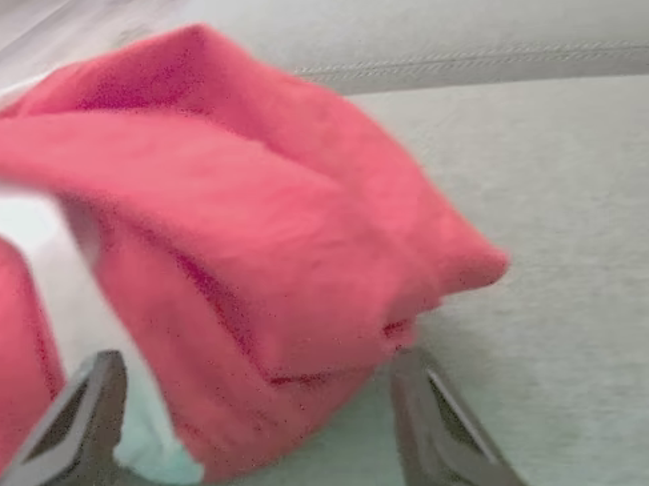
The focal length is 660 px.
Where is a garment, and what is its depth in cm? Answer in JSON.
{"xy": [193, 252], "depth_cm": 13.6}
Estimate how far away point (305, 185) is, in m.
0.142
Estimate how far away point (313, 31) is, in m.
0.552
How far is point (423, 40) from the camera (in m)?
0.517
